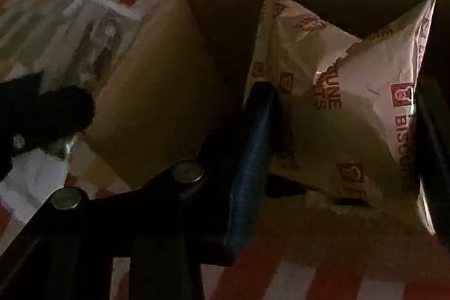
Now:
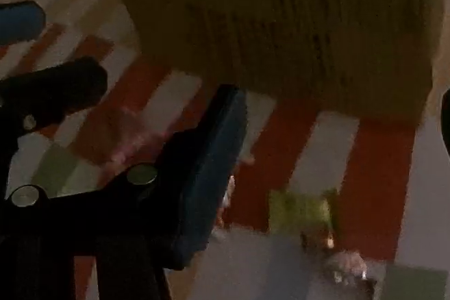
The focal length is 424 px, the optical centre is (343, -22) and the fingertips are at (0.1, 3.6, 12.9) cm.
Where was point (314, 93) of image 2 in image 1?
[353, 261]
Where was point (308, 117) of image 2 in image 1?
[350, 286]
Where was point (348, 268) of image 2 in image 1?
out of view
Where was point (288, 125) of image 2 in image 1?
[330, 296]
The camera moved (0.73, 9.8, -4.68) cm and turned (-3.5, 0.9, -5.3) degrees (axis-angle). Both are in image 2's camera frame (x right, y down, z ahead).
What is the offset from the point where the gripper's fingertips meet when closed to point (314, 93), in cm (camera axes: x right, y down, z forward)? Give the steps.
In image 1: (353, 261)
Lens distortion: too large to triangulate
Estimated depth: about 28.8 cm
Right of the camera: about -2.0 cm
Down from the camera: about 8.0 cm
Offset = (right, down, depth) - fingertips = (-2.0, 8.0, 28.8) - (0.1, 3.6, 12.9) = (-2.1, 4.4, 15.9) cm
Would the fingertips close on that exact spot? no
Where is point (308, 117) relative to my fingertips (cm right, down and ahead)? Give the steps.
In image 1: (350, 286)
Lens distortion: too large to triangulate
Estimated depth: about 29.9 cm
Right of the camera: about -2.6 cm
Down from the camera: about 10.2 cm
Offset = (right, down, depth) - fingertips = (-2.6, 10.2, 29.9) - (0.1, 3.6, 12.9) = (-2.7, 6.6, 17.0) cm
Would the fingertips close on that exact spot? no
